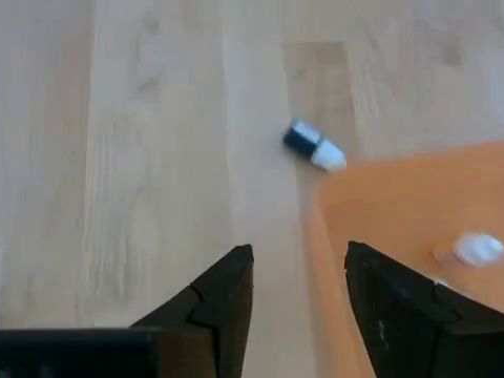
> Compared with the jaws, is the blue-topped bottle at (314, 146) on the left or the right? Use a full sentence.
Compared with the jaws, the blue-topped bottle at (314, 146) is off to the right.
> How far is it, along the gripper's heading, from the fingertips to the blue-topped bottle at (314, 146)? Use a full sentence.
The axial distance from the jaws to the blue-topped bottle at (314, 146) is 0.121 meters.
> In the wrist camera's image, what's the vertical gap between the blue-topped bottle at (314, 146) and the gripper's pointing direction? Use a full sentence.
According to the wrist camera, the blue-topped bottle at (314, 146) sits relative to the claw's center line at 0.008 meters up.
